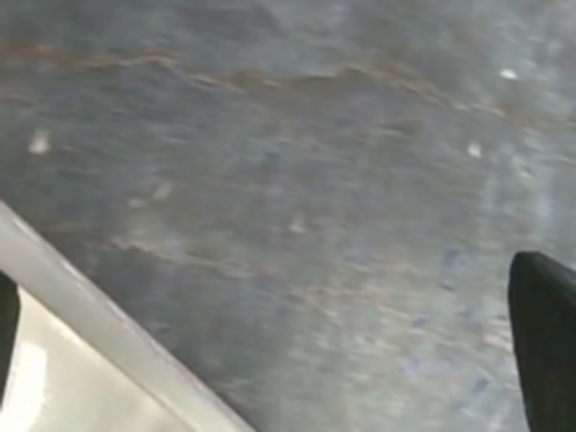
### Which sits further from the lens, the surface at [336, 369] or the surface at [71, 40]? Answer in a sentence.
Checking the surface at [71, 40] against the surface at [336, 369], the farther from the camera turns out to be the surface at [336, 369].

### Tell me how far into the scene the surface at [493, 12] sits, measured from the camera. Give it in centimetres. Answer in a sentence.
The estimated depth of the surface at [493, 12] from the camera is 24.2 cm.

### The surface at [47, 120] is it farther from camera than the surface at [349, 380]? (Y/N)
N

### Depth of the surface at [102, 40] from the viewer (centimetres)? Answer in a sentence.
Judging by eye, the surface at [102, 40] is 20.4 cm from the camera.

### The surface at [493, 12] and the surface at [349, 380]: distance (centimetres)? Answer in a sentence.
The 3D distance between the surface at [493, 12] and the surface at [349, 380] comes to 11.4 cm.

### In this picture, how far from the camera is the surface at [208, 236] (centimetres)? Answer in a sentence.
The distance between the lens and the surface at [208, 236] is 22.7 cm.

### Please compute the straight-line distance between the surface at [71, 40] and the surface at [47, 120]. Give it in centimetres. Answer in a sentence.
The estimated distance from the surface at [47, 120] to the surface at [71, 40] is 2.0 cm.

